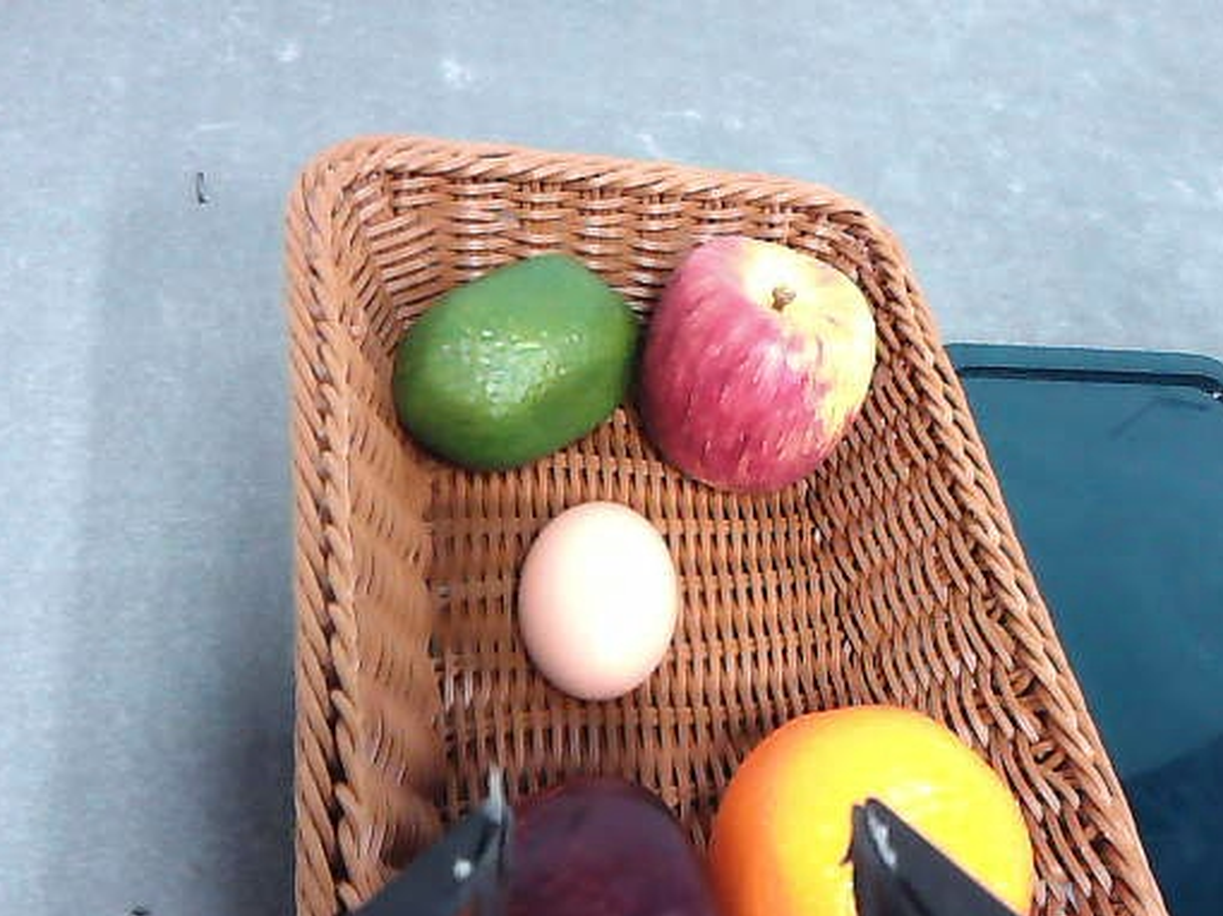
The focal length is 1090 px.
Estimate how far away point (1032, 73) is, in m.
0.58
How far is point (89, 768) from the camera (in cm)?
27.7
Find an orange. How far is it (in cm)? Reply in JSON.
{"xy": [797, 838], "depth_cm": 24.7}
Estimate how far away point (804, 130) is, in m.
0.50
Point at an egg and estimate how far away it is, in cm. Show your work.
Pixel: (595, 603)
Edges: (600, 502), (600, 701)
Size in the image = 701 − 502 = 199 px
Actual size ≈ 5.5 cm
Distance from the camera = focal length × actual size ÷ size in the image = 1090 × 5.5 ÷ 199 = 30.1 cm
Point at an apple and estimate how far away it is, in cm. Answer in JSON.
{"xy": [756, 360], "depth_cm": 30.9}
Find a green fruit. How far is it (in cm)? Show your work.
Pixel: (514, 360)
Edges: (402, 418), (632, 310)
Size in the image = √((632 − 402)² + (418 − 310)²) = 254 px
Actual size ≈ 7.6 cm
Distance from the camera = focal length × actual size ÷ size in the image = 1090 × 7.6 ÷ 254 = 32.6 cm
